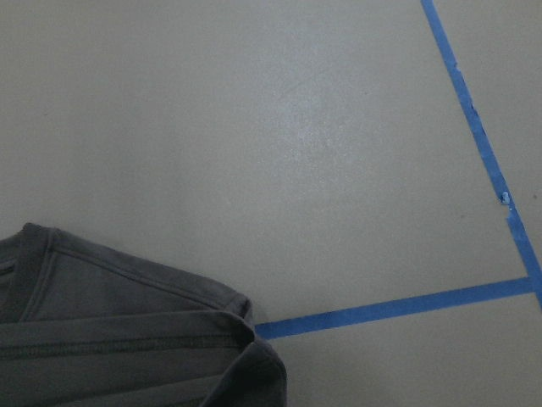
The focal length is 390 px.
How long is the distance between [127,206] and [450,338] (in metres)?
0.231

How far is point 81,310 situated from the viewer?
25.2 cm

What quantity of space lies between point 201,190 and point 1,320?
0.153m

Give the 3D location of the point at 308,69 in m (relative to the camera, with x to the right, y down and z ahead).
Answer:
(0.030, -0.108, 0.319)

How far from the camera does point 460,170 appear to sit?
28.5 centimetres

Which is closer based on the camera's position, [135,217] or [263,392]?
[263,392]

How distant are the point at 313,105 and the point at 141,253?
0.169 metres

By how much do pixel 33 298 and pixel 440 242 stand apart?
273 mm

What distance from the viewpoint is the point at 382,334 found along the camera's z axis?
245 mm

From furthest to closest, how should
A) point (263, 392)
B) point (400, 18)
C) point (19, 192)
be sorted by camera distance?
point (400, 18) > point (19, 192) > point (263, 392)

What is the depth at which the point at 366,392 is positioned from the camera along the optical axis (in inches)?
9.17

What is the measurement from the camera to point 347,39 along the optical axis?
1.084 feet

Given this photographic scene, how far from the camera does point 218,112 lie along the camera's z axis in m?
0.306

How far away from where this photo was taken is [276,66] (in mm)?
321

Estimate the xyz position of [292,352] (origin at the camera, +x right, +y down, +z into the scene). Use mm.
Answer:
(13, 92, 241)

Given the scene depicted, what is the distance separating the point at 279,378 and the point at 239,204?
11.6 centimetres

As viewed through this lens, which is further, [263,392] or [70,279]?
[70,279]

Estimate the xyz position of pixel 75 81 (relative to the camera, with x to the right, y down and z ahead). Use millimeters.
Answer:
(-159, -98, 318)

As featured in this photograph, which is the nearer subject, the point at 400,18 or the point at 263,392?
the point at 263,392

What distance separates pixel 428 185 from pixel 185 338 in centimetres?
19.6

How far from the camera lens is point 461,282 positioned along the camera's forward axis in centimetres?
25.5

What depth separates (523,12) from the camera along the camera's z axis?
339mm

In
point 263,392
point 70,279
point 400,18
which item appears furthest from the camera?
point 400,18
